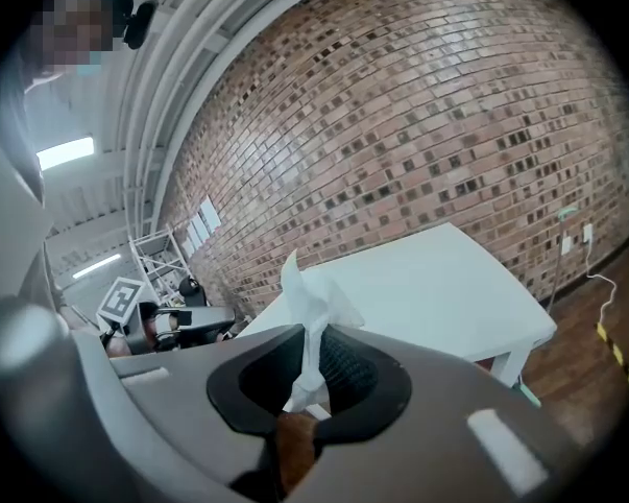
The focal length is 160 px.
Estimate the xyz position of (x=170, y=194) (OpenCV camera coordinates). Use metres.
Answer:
(-1.839, -0.723, 1.507)

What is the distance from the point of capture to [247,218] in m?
1.02

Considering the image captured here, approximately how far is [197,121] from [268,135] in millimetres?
893

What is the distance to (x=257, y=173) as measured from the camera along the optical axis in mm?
858

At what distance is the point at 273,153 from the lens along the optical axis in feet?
2.51

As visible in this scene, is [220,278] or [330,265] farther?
[220,278]

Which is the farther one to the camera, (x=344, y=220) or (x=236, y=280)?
(x=236, y=280)

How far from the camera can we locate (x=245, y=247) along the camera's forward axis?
3.772 ft

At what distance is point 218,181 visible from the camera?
3.367 feet

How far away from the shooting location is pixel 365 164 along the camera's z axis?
0.61m

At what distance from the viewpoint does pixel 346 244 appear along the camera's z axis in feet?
2.59

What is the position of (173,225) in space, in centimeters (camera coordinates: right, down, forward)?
(-198.5, -35.5, 174.8)

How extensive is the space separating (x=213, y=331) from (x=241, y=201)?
1.02 metres

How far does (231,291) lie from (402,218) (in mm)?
1666

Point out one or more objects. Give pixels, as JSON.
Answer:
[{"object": "metal rack", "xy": [164, 249]}]

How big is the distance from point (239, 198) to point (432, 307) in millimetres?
1157

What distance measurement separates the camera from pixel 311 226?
83.9 centimetres

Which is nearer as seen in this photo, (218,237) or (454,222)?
(454,222)
